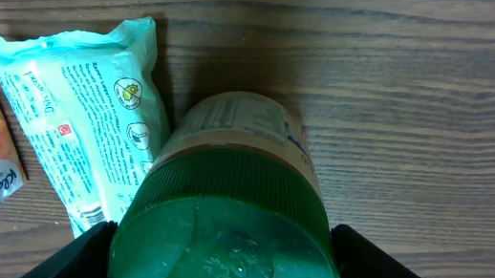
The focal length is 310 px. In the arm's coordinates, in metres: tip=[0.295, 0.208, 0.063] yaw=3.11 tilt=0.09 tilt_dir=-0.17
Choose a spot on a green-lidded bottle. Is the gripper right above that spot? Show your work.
Green-lidded bottle: pixel (222, 238)
Spot straight below the gripper: (226, 240)
Error right in the picture ≈ 0.001 m
Error up in the picture ≈ 0.013 m
Picture right, in the arm's axes = (cos(yaw), sin(yaw)) = (cos(3.11), sin(3.11)) = (-1.000, 0.032)
Picture up, in the arm's axes = (-sin(yaw), cos(yaw)) = (-0.032, -1.000)
Move = error right × picture right + error up × picture up = 0.001 × (-1.000, 0.032) + 0.013 × (-0.032, -1.000) = (-0.001, -0.013) m
Goal = tip + move = (0.295, 0.208) + (-0.001, -0.013) = (0.294, 0.195) m
Length of the move = √((-0.001)² + (-0.013)²) = 0.013 m
Lined up (within 0.02 m)? 0.013 < 0.02, so yes
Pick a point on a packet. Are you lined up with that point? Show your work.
Packet: pixel (73, 74)
Spot straight below the gripper: (226, 240)
Error right in the picture ≈ -0.066 m
Error up in the picture ≈ 0.040 m
Picture right, in the arm's axes = (cos(yaw), sin(yaw)) = (cos(3.11), sin(3.11)) = (-1.000, 0.032)
Picture up, in the arm's axes = (-sin(yaw), cos(yaw)) = (-0.032, -1.000)
Move = error right × picture right + error up × picture up = -0.066 × (-1.000, 0.032) + 0.040 × (-0.032, -1.000) = (0.065, -0.042) m
Goal = tip + move = (0.295, 0.208) + (0.065, -0.042) = (0.360, 0.166) m
Length of the move = √(0.065² + (-0.042)²) = 0.077 m
Lined up (within 0.02 m)? 0.077 ≥ 0.02, so no
